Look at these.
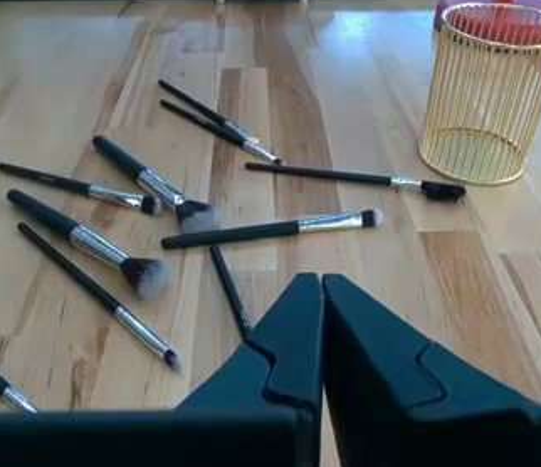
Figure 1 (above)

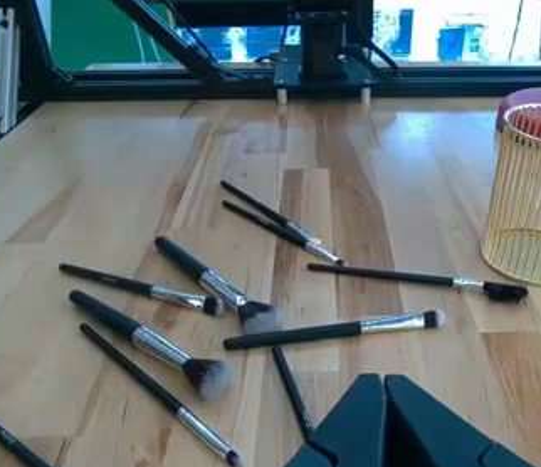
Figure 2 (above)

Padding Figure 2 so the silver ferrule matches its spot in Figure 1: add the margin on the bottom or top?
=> Bottom.
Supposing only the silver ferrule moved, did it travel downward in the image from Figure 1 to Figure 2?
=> Yes.
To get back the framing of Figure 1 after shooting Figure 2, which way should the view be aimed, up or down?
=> Down.
